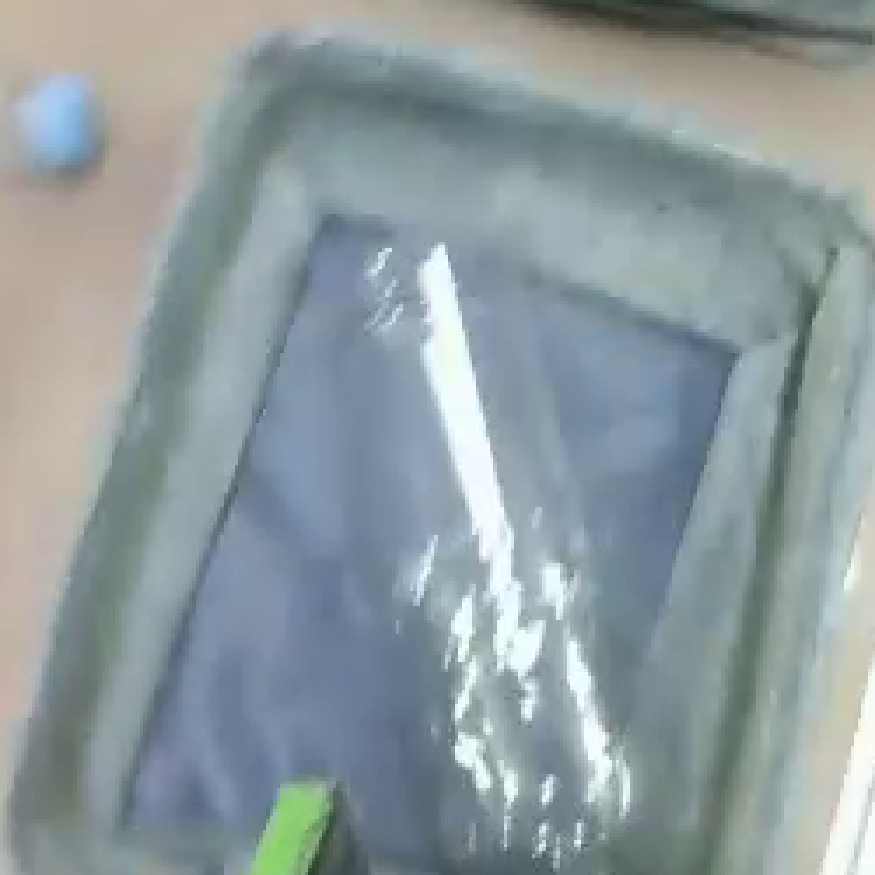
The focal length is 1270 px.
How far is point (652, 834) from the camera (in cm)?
42.0
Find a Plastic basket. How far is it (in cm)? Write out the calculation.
Position in the image: (565, 120)
Edge pixels: (382, 871), (594, 105)
Size in pixels = sqrt((594 - 382)^2 + (871 - 105)^2) = 795 px
Physical size ≈ 26.5 cm
Distance from the camera = focal length * physical size / size in pixels = 1270 * 26.5 / 795 = 42.3 cm
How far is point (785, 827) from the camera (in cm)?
35.7
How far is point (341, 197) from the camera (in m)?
0.444
